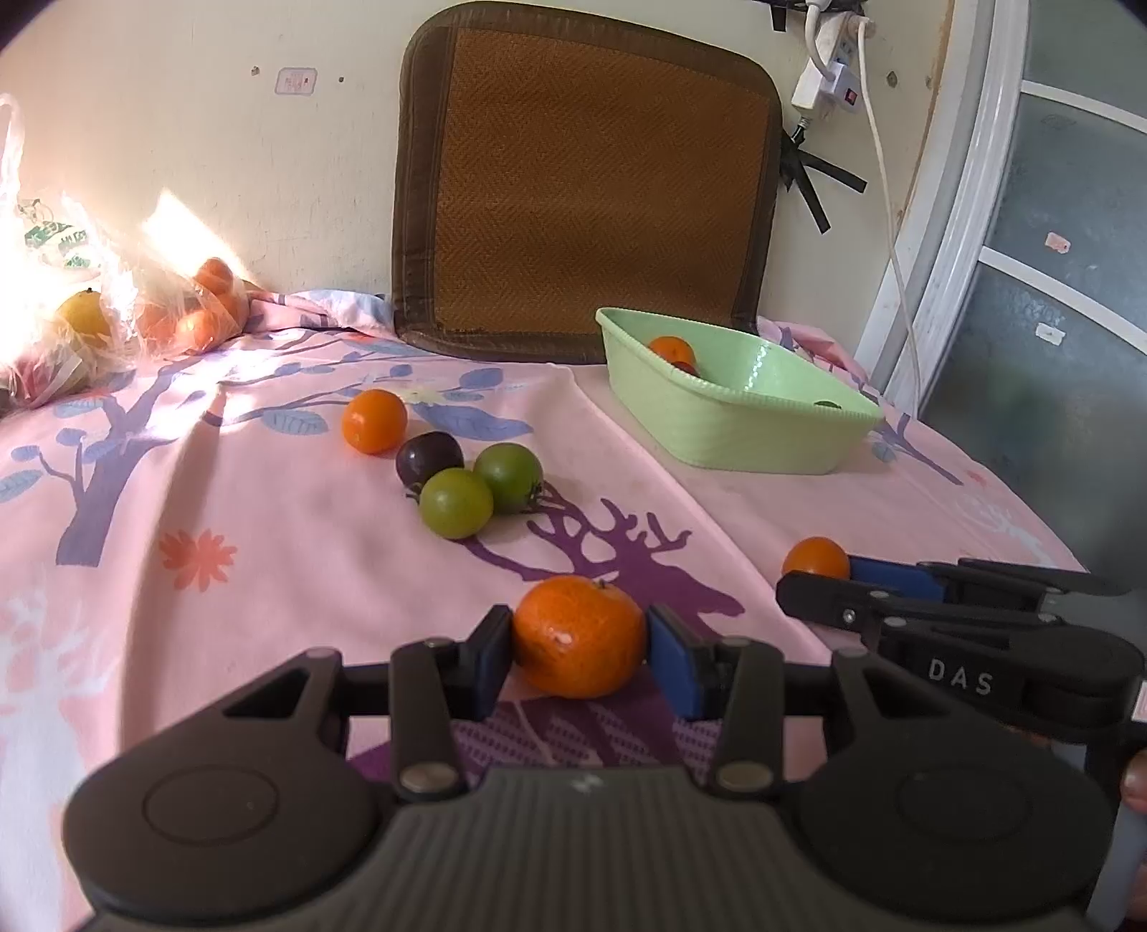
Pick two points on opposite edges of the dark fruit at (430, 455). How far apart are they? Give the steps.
Real size ~ 2.9 cm
Edge pixels: (398, 474), (456, 441)
Size in pixels = sqrt((456 - 398)**2 + (474 - 441)**2) = 67 px
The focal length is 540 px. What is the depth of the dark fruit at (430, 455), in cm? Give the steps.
Depth = focal length * real size / size in pixels = 540 * 2.9 / 67 = 23.4 cm
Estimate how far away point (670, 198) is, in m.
0.459
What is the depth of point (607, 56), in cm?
35.5
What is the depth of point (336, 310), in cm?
39.0
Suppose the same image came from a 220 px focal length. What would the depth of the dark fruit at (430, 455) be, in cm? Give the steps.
Depth = focal length * real size / size in pixels = 220 * 2.9 / 67 = 9.5 cm
